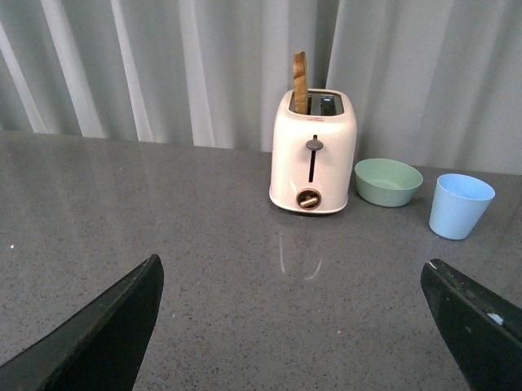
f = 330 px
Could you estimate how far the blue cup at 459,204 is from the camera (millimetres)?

465mm

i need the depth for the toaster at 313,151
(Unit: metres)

0.470m

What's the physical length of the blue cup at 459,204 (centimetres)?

10.6cm

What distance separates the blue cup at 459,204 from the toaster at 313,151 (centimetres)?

22.4cm

